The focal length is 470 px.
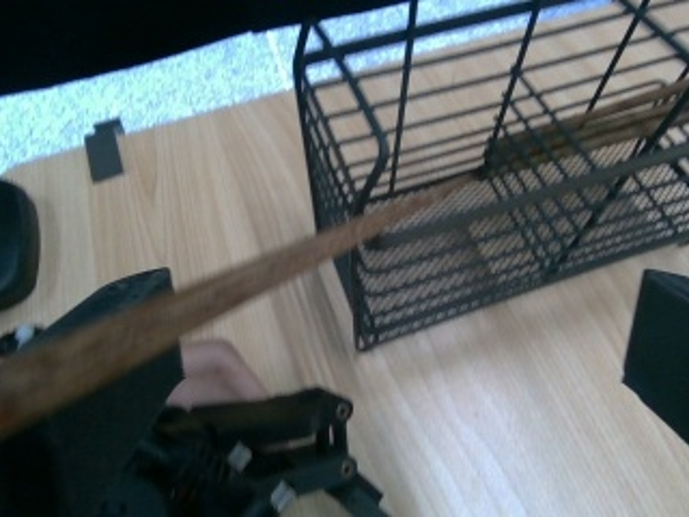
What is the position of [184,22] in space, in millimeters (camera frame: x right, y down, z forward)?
(-355, -525, 1045)

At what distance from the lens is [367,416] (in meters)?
0.228

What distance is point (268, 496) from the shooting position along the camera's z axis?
0.506ft

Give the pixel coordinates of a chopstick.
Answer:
[229,294]

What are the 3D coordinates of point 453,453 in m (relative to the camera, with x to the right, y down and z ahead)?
(0.051, 0.091, 0.217)

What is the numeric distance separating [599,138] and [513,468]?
0.510ft

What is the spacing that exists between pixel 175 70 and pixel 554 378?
1.375 metres

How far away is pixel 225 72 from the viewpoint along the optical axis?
131.2 cm

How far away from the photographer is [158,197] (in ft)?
0.995

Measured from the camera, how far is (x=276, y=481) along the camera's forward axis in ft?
0.512

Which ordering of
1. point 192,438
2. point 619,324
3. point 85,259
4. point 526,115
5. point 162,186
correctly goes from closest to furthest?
point 192,438, point 619,324, point 85,259, point 162,186, point 526,115

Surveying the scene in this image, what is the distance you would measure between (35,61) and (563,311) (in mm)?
1156

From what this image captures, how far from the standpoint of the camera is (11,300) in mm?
260

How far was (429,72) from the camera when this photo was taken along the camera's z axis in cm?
35.5

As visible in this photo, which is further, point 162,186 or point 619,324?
point 162,186

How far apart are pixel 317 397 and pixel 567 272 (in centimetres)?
14.2

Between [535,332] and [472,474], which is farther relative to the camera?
[535,332]

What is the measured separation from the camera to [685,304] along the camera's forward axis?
7.3 centimetres
